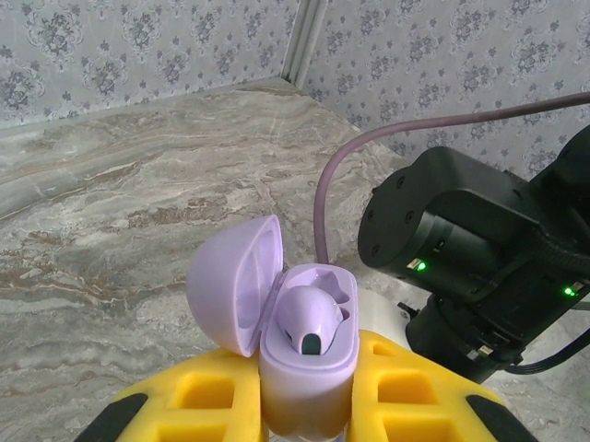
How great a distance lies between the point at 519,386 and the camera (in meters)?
0.39

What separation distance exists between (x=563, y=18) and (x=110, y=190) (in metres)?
0.67

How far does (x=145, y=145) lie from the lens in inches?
19.50

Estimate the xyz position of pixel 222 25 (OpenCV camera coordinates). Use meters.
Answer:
(-0.134, -0.342, 0.626)

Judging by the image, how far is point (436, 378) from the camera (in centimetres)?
6.7

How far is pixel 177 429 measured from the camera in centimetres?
5.5

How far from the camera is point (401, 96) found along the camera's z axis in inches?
28.42

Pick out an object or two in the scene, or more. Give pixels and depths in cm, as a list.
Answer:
- lid [230,285]: 6.6 cm
- lilac charging case [307,382]: 6.6 cm

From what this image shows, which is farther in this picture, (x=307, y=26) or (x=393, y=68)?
(x=307, y=26)

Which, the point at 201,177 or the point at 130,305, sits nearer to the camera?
the point at 130,305

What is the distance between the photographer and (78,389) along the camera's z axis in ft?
0.89

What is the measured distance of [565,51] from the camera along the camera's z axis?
540mm

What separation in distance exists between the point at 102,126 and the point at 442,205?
19.31 inches

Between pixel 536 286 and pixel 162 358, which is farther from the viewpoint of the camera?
pixel 162 358

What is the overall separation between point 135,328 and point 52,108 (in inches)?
14.15

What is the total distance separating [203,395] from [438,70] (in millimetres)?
722

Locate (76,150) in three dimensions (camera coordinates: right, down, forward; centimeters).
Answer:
(-27.9, -8.9, 44.9)

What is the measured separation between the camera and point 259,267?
86 millimetres
